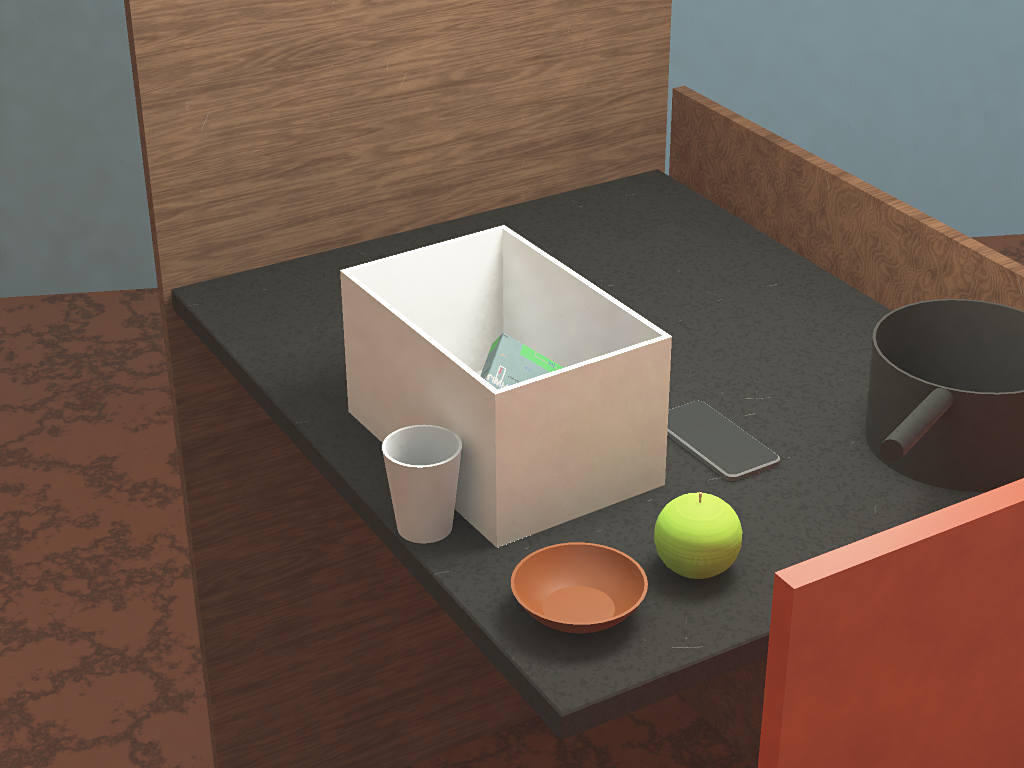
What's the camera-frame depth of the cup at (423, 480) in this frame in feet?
5.4 feet
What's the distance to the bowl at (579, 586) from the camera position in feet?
5.4 feet
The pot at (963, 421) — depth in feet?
5.7 feet
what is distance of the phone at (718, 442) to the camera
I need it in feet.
6.0 feet
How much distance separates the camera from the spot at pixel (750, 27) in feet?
13.2 feet
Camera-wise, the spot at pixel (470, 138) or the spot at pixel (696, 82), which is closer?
the spot at pixel (470, 138)
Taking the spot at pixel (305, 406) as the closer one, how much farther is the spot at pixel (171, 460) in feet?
5.2 feet
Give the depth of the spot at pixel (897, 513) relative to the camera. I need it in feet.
5.7 feet
